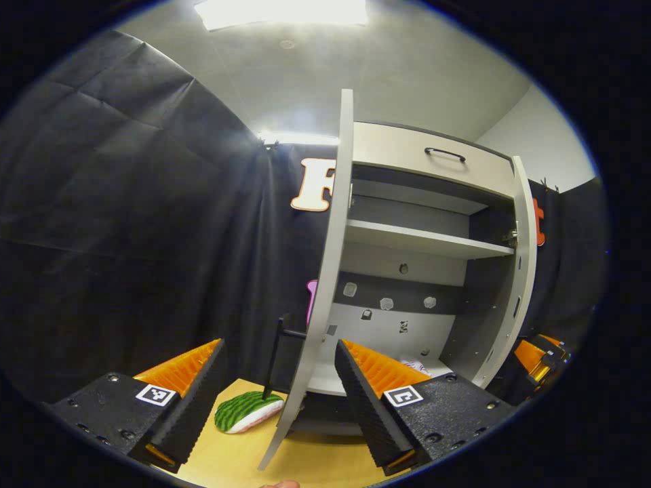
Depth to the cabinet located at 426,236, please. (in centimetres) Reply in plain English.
It's roughly 46.5 cm from the lens.

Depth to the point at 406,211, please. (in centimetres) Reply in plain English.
It's roughly 71.7 cm from the lens.

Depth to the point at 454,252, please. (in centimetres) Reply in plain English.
It's roughly 57.5 cm from the lens.

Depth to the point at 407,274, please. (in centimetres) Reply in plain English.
It's roughly 69.3 cm from the lens.

